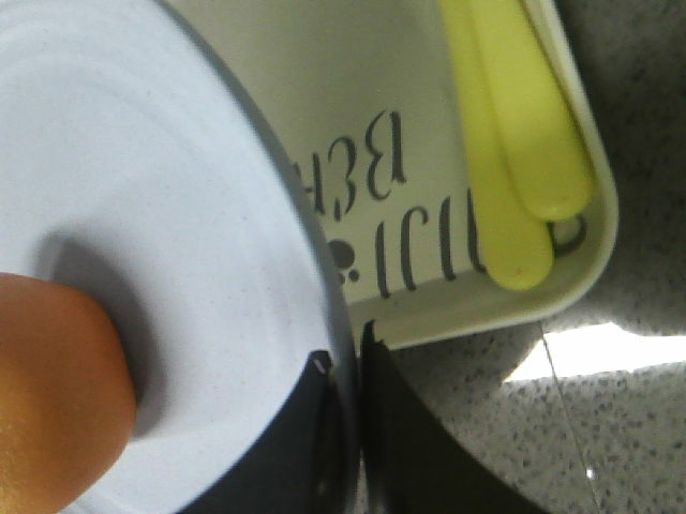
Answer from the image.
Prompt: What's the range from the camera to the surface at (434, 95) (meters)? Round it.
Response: The depth of the surface at (434, 95) is 0.19 meters.

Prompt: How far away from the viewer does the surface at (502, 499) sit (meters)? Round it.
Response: The surface at (502, 499) has a depth from the camera of 0.06 meters.

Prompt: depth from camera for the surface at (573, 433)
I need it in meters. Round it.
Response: The z-distance from the camera to the surface at (573, 433) is 0.18 meters.

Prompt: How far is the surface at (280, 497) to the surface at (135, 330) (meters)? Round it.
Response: A straight line from the surface at (280, 497) to the surface at (135, 330) would be 0.11 meters long.

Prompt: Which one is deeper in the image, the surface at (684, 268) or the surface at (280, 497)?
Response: Of the surface at (280, 497) and the surface at (684, 268), the more distant from the viewpoint is the surface at (684, 268).

